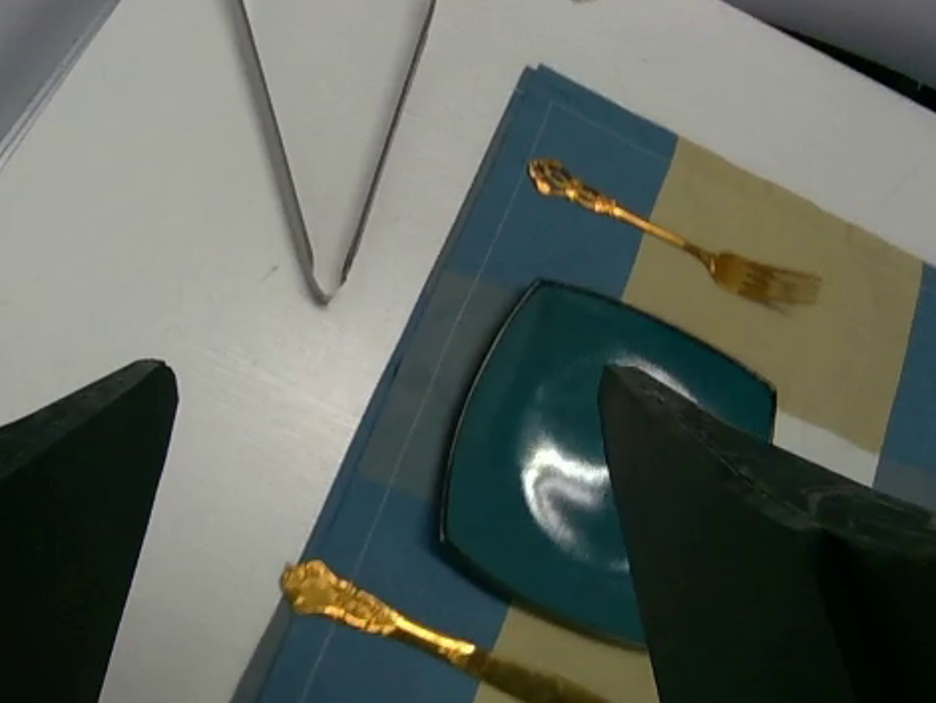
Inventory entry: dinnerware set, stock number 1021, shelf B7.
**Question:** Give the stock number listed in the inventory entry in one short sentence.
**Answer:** The stock number is 1021.

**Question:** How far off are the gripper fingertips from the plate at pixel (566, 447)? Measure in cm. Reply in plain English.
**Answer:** 32.1 cm, roughly.

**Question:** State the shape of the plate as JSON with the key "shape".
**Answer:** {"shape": "square with rounded corners"}

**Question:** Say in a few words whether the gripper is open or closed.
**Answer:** It is open.

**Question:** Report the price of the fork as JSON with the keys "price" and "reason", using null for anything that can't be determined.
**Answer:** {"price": null, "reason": "The price can't be told from the photo."}

